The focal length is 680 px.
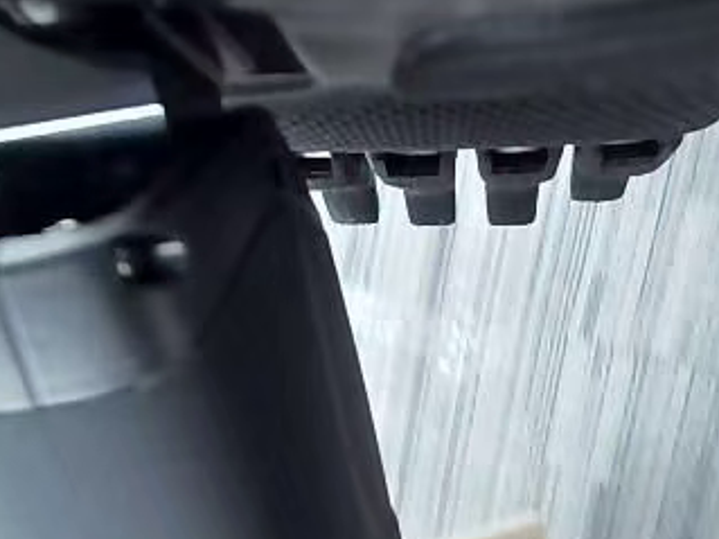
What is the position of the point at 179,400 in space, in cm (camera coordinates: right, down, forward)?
(-1.4, 1.0, 5.3)

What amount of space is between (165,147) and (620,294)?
0.69 metres

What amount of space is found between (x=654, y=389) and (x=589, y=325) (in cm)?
9.7

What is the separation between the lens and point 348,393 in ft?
0.22

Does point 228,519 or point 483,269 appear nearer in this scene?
point 228,519

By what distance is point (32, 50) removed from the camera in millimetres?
57

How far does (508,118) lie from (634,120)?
0.02 meters

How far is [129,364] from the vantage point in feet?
0.17

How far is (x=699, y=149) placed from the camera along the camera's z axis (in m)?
0.63

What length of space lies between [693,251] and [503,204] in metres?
0.57

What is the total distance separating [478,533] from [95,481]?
60.9cm

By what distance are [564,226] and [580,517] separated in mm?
317

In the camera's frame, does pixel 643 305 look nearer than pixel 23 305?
No

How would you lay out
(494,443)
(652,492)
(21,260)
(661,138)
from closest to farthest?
(21,260) → (661,138) → (652,492) → (494,443)

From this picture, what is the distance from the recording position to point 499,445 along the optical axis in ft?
2.53

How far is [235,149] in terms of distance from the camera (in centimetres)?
6.1

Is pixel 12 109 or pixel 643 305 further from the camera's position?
pixel 643 305

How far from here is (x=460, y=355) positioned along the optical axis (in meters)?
0.83

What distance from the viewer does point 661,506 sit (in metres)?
0.62

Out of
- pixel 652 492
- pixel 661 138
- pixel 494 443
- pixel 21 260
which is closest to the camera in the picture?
pixel 21 260

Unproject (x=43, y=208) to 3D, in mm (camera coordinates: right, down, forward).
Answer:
(-25, -5, 59)

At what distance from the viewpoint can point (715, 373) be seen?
596mm

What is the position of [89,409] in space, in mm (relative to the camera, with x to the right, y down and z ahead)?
(-20, 10, 51)
